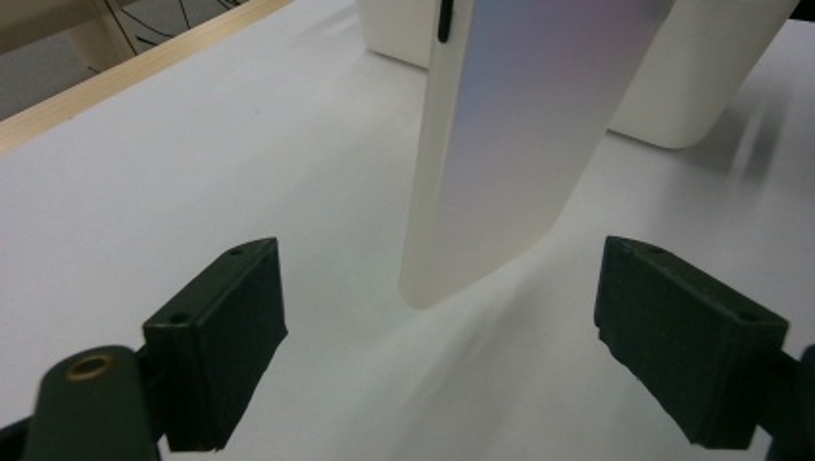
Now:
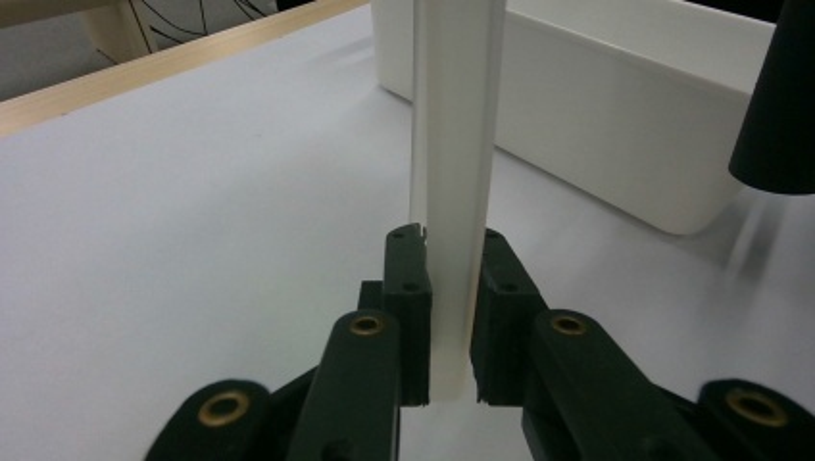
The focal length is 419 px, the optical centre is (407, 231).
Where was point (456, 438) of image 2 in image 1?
[481, 355]
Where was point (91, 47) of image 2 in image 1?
[81, 65]
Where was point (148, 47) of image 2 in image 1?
[136, 52]
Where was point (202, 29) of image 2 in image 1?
[186, 28]
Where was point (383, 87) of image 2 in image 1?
[371, 50]
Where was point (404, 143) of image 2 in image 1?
[399, 99]
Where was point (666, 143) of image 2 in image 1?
[653, 54]
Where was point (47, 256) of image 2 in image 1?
[81, 247]
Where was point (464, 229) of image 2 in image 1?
moved
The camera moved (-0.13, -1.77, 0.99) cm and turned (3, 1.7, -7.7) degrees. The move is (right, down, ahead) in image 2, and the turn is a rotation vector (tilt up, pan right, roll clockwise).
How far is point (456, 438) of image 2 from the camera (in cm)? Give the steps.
Match in image 1: (481, 355)
Lens distortion: small
Corrected for the turn = (481, 355) rotated by (-3, -1.7, 7.7) degrees = (451, 387)
Shift in y = 387 - 438 = -51 px
Pixels from centre = 387 - 231 = 156 px
Depth = (focal length * move down - pixels from centre * move ahead) / shift = (419 * (-1.77) - 156 * 0.99) / (-51) = (-741.63 - 154.44) / (-51) = -896.07 / (-51) = 17.6 cm
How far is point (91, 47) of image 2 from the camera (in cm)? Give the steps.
Match in image 1: (81, 65)
Lens distortion: small
Corrected for the turn = (81, 65) rotated by (-3, -1.7, 7.7) degrees = (92, 44)
Shift in y = 44 - 47 = -3 px, too small to triangulate
Estimated depth ≈ 177.7 cm
